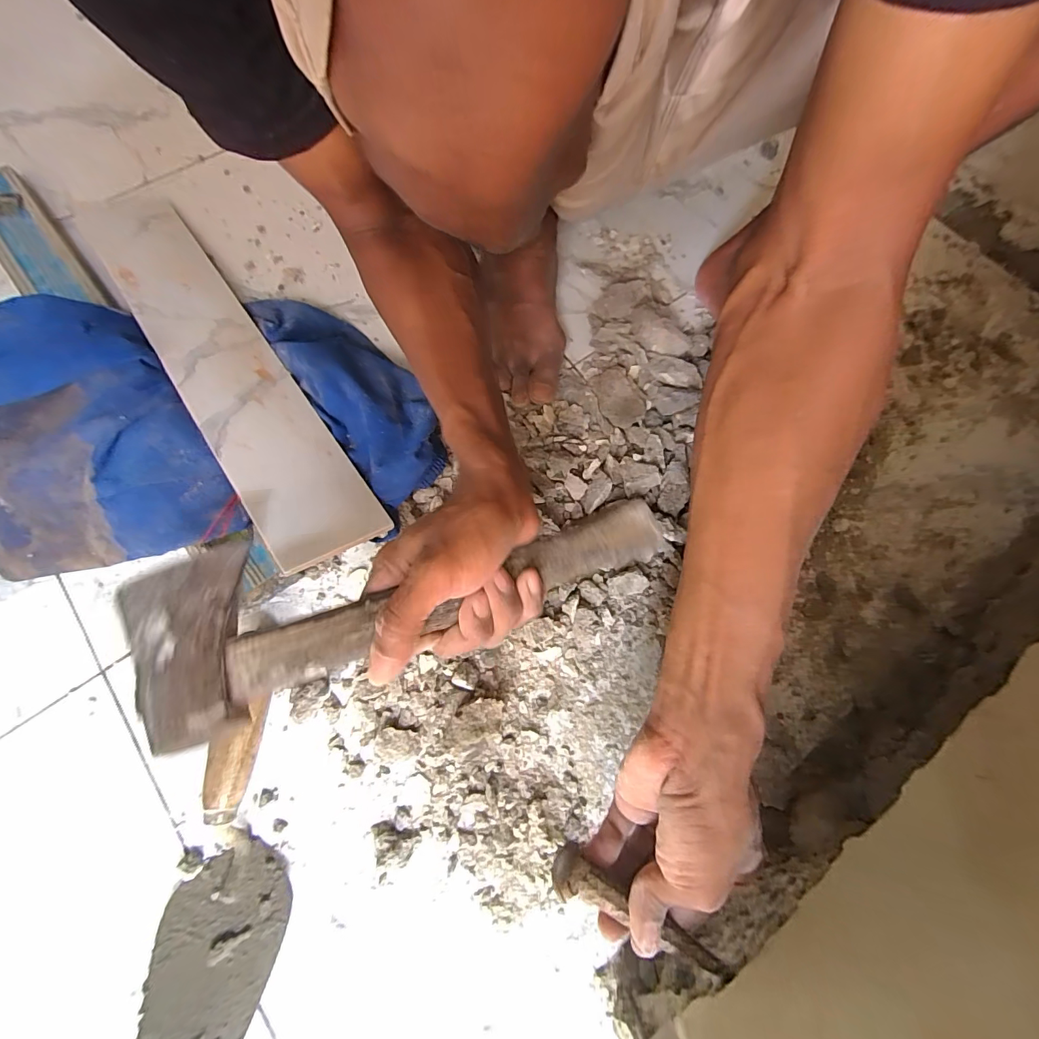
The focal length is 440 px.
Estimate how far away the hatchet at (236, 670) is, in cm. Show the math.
Endpoints: (138, 715), (648, 504)
Actual span: about 31.2 cm
Span in the image = sqrt((648 - 138)^2 + (715 - 504)^2) = 552 px
Distance = focal length * actual span / span in the image = 440 * 31.2 / 552 = 24.9 cm
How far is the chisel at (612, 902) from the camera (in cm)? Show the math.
Endpoints: (559, 848), (725, 981)
Actual span: about 11.7 cm
Span in the image = sqrt((725 - 559)^2 + (981 - 848)^2) = 213 px
Distance = focal length * actual span / span in the image = 440 * 11.7 / 213 = 24.2 cm
